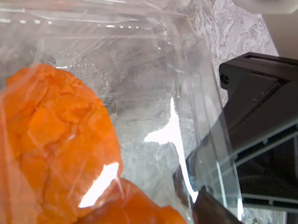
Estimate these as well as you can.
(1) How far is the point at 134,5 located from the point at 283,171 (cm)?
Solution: Approx. 16.5 cm.
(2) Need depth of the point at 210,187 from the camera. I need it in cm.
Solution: Approx. 14.9 cm.
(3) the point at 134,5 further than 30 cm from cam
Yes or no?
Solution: No.
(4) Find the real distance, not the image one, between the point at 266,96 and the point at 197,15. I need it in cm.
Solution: Approx. 20.1 cm.
